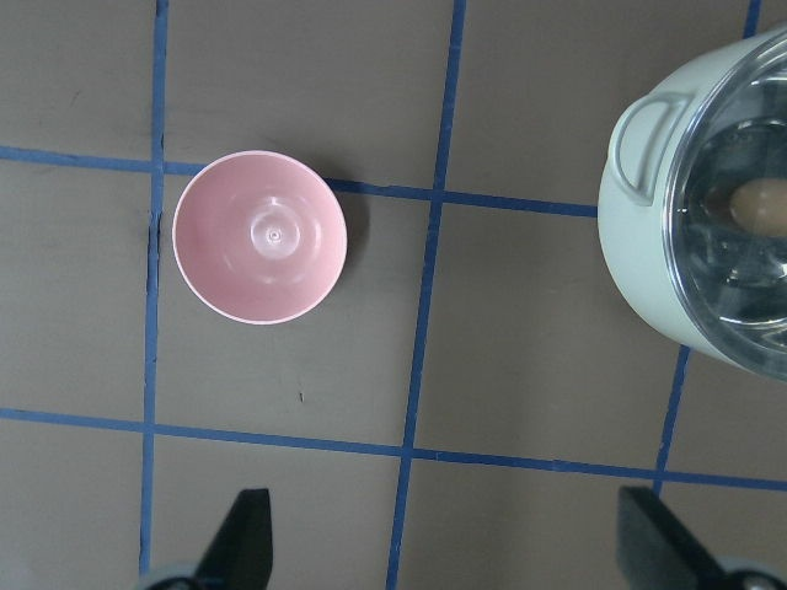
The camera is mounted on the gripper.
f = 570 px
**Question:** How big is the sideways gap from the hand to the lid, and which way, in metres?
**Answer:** 0.244 m right

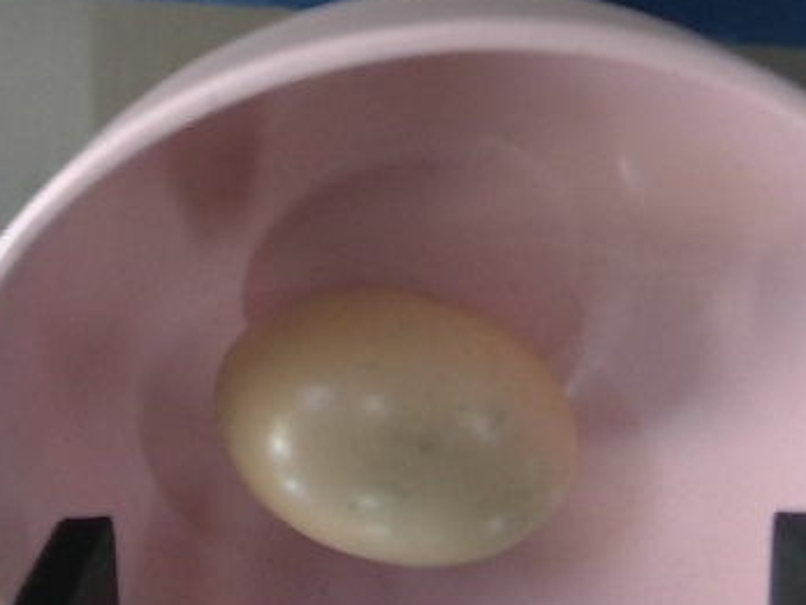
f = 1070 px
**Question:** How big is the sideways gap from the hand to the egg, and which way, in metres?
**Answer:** 0.006 m left

